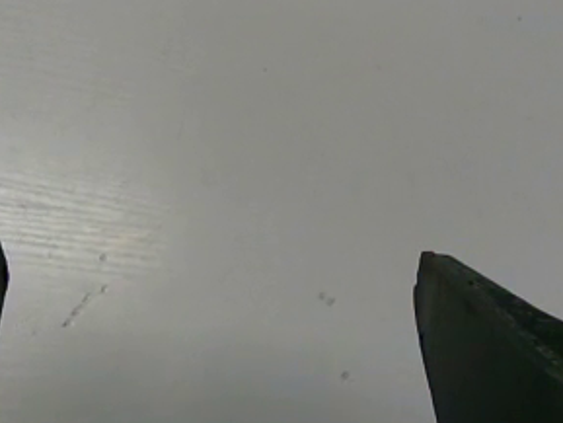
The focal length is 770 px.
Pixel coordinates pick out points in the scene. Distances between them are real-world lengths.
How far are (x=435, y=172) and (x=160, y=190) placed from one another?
150 millimetres

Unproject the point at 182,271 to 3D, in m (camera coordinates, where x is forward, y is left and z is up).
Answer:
(0.390, 0.051, -0.030)

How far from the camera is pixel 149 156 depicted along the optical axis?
39.2cm

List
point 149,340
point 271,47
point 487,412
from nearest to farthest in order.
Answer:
point 487,412 → point 149,340 → point 271,47

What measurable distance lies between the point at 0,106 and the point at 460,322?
0.316 m

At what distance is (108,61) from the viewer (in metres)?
0.392

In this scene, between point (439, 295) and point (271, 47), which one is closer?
point (439, 295)

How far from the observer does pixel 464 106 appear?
1.419ft

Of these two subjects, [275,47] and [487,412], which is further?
[275,47]

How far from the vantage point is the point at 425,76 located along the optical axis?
0.429 meters

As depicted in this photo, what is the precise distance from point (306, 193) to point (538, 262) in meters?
0.136

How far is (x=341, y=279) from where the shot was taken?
0.407 metres

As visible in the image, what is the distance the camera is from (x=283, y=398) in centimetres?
39.5

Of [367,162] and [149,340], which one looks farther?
[367,162]

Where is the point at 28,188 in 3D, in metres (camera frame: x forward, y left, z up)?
(0.377, 0.127, 0.012)

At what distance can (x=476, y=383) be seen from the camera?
113 mm

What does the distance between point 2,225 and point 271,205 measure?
13.7cm

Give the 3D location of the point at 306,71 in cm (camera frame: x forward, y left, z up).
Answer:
(41.4, -1.3, 7.6)

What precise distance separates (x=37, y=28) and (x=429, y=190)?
225mm

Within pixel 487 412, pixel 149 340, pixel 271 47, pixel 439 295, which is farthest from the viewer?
pixel 271 47

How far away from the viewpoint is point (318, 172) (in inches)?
16.14

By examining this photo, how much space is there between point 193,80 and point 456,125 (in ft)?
0.485

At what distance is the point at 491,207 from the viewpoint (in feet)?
1.411
